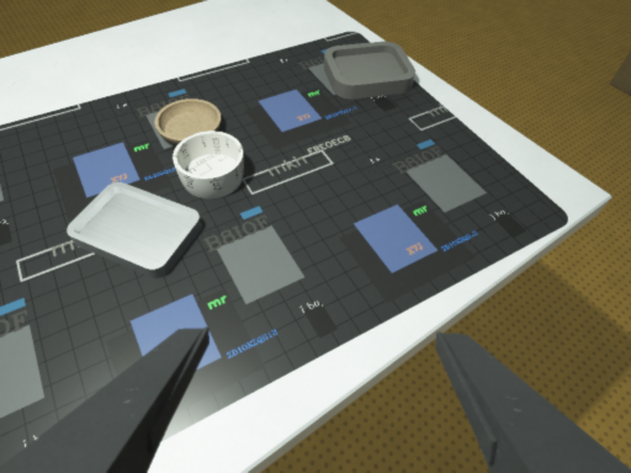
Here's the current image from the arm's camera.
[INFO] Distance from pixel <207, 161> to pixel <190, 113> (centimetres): 7.3
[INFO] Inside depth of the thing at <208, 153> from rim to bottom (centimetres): 2.3
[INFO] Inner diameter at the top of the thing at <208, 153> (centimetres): 5.2
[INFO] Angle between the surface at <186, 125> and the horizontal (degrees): 0
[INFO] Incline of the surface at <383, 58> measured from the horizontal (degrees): 2
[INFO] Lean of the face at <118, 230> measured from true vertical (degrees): 90
